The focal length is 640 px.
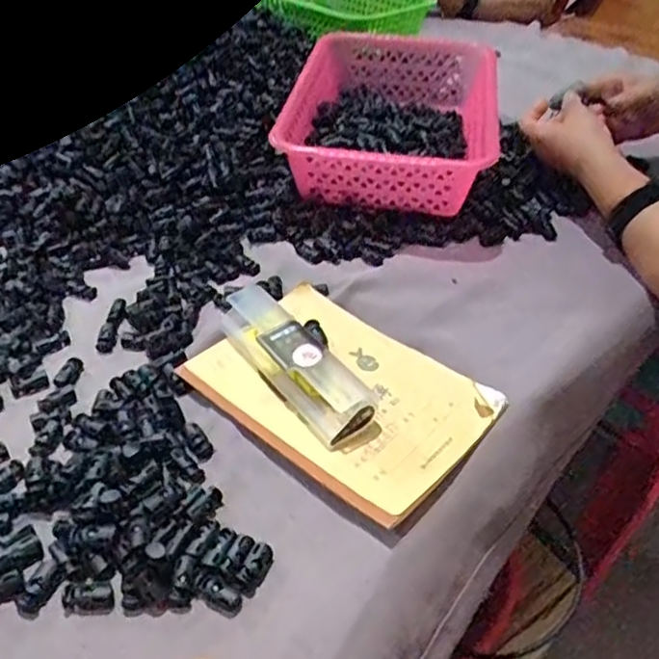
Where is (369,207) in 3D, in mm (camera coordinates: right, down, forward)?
(40, -122, 636)

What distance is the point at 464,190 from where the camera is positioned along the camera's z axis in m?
0.599

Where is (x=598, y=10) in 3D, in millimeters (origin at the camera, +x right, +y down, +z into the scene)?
(832, -987, 1966)

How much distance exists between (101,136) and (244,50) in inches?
8.02

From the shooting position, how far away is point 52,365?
0.502 metres

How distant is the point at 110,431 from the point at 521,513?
300mm

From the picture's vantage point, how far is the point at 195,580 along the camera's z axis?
36.7cm

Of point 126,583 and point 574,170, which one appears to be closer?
point 126,583

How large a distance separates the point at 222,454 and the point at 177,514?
5.8 centimetres

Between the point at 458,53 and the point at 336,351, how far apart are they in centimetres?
44.6

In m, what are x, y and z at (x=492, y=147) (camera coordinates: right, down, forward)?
(0.154, -0.171, 0.599)

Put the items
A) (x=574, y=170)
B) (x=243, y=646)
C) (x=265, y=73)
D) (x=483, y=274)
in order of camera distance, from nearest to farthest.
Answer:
(x=243, y=646), (x=483, y=274), (x=574, y=170), (x=265, y=73)

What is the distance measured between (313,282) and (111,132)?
11.33 inches

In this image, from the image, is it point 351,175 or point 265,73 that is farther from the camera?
point 265,73

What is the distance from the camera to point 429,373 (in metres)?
0.490

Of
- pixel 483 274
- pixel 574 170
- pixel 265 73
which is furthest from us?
pixel 265 73

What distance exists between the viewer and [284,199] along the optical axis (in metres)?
0.645

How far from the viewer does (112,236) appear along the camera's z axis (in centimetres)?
62.1

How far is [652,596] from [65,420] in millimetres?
761

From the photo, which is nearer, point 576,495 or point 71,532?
point 71,532

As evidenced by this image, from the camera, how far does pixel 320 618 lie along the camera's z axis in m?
0.363

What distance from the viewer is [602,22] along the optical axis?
195.2 centimetres

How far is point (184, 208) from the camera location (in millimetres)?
636
